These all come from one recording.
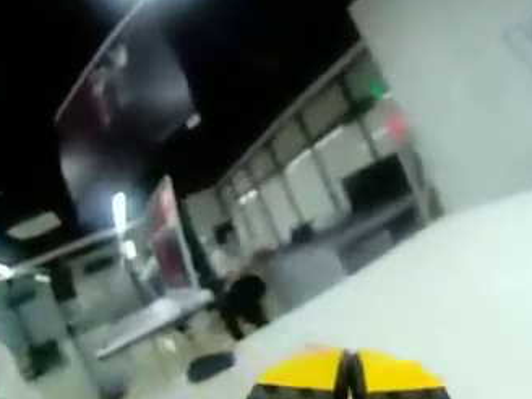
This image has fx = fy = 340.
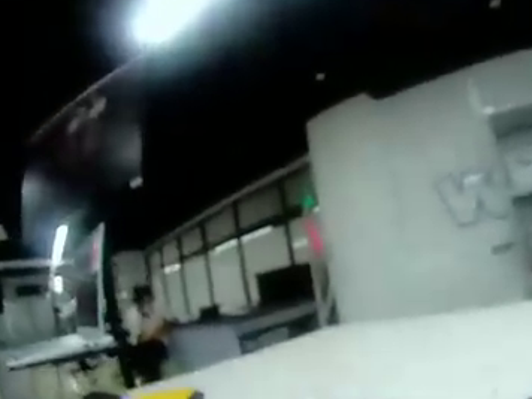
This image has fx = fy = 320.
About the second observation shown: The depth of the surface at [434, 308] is 8.2ft.
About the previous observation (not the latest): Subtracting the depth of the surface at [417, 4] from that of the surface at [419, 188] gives 1.8ft.
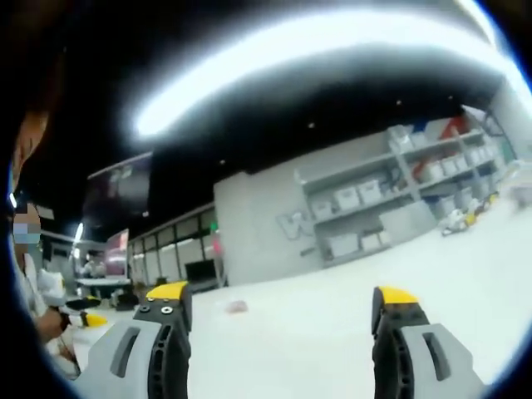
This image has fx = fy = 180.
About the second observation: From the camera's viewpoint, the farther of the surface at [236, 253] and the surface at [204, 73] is the surface at [236, 253].
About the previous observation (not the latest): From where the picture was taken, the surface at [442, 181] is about 8.9ft away.
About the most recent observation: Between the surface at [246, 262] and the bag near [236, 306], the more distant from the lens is the surface at [246, 262].
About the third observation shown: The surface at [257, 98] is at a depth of 7.2ft.
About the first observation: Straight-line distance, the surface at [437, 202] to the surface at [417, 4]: 6.4ft.
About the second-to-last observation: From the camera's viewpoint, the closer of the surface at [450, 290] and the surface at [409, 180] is the surface at [450, 290].
